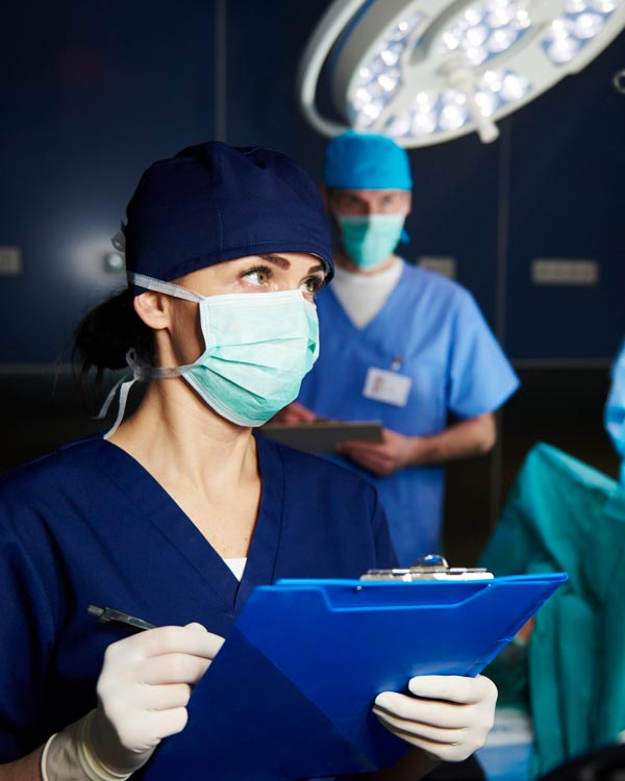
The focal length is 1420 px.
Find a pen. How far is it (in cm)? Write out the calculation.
Location: (119, 619)
Endpoints: (86, 609), (153, 628)
Span in the image = √((153 - 86)² + (628 - 609)²) = 70 px
True span ≈ 6.1 cm
Depth = focal length · true span / span in the image = 1420 · 6.1 / 70 = 123.7 cm
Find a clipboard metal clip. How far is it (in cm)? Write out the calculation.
Location: (429, 572)
Endpoints: (360, 576), (492, 573)
Span in the image = √((492 - 360)² + (576 - 573)²) = 132 px
True span ≈ 11.1 cm
Depth = focal length · true span / span in the image = 1420 · 11.1 / 132 = 119.4 cm
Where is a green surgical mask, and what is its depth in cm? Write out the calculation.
Location: (244, 351)
Endpoints: (131, 355), (315, 359)
Span in the image = √((315 - 131)² + (359 - 355)²) = 184 px
True span ≈ 18.8 cm
Depth = focal length · true span / span in the image = 1420 · 18.8 / 184 = 145.1 cm
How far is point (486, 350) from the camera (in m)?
2.414
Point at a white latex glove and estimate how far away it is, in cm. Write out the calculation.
Location: (441, 714)
Endpoints: (373, 711), (494, 714)
Span in the image = √((494 - 373)² + (714 - 711)²) = 121 px
True span ≈ 10.7 cm
Depth = focal length · true span / span in the image = 1420 · 10.7 / 121 = 125.6 cm
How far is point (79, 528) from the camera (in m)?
1.383
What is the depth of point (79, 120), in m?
3.016
